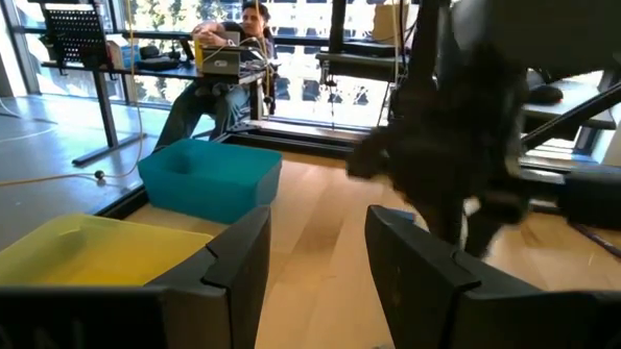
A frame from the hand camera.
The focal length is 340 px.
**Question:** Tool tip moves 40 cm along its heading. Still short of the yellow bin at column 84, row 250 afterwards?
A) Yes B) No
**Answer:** B

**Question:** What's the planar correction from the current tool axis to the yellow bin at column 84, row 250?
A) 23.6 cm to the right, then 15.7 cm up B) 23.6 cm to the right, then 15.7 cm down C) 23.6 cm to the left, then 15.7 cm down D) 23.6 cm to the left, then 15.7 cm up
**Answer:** C

